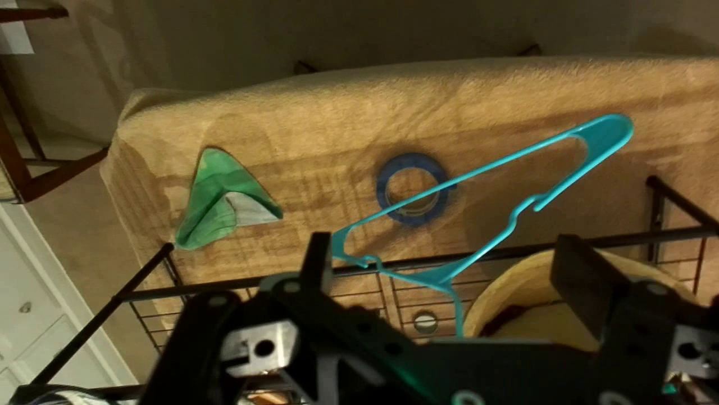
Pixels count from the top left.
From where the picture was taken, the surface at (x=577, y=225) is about 0.640 m away.
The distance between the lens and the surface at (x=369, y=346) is 0.085 m.
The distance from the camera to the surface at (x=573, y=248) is 0.145 m.
